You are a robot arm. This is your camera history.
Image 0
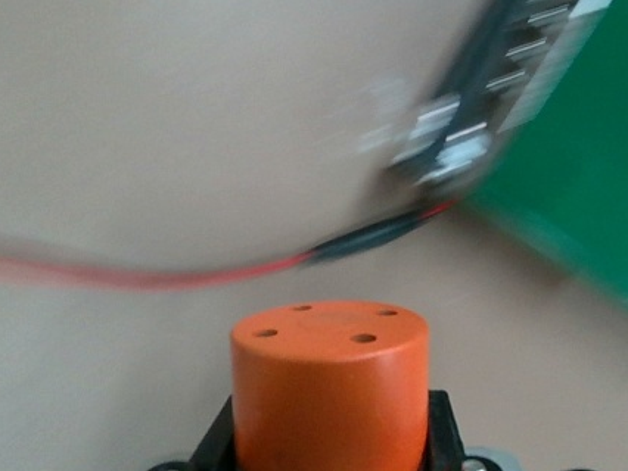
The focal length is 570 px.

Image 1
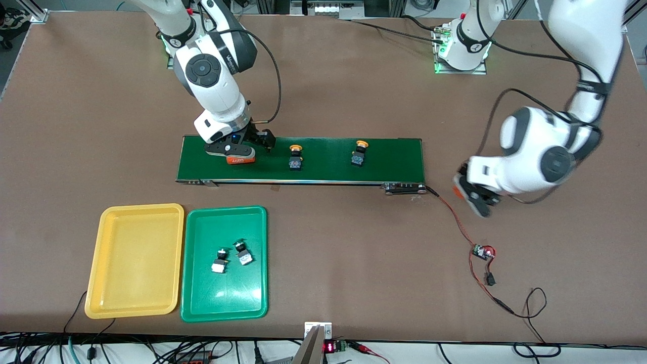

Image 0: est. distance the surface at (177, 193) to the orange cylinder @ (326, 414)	168 mm
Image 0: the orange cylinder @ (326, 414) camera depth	111 mm
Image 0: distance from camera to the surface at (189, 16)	245 mm
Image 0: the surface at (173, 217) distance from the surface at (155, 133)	37 mm
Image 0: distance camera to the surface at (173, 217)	260 mm
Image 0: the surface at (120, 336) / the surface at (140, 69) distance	118 mm
